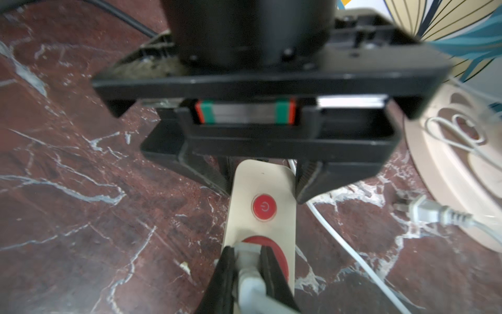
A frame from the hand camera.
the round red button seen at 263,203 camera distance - 11.9 cm
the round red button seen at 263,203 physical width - 1.6 cm
